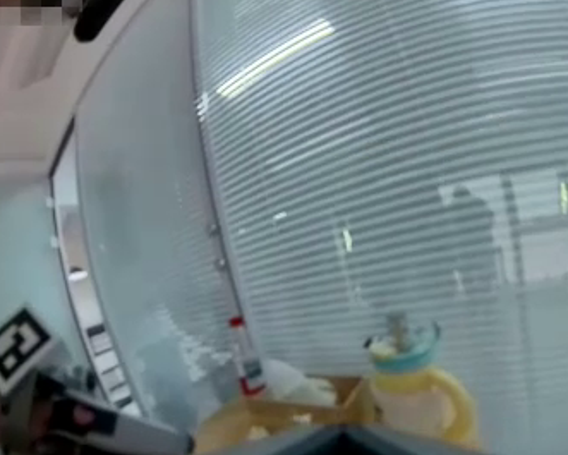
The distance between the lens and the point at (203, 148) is 0.763 m.
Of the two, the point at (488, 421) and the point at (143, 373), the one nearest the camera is the point at (488, 421).
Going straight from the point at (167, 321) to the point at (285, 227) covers 0.626 m.
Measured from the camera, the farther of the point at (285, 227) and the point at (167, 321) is the point at (167, 321).
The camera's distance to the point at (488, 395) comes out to 0.330 m.
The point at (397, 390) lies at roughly 0.283 m from the camera.
